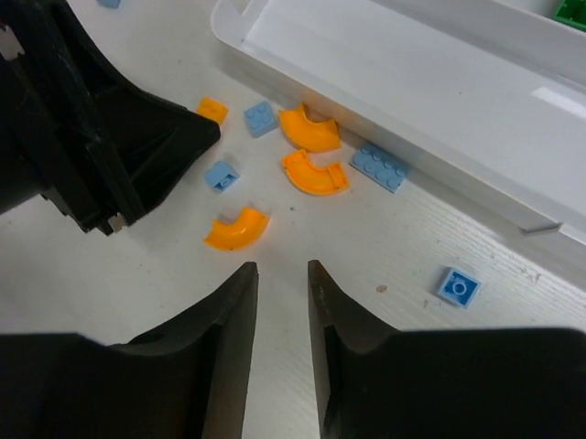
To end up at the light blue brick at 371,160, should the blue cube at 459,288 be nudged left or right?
left

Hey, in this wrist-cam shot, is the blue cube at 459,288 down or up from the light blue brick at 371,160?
down

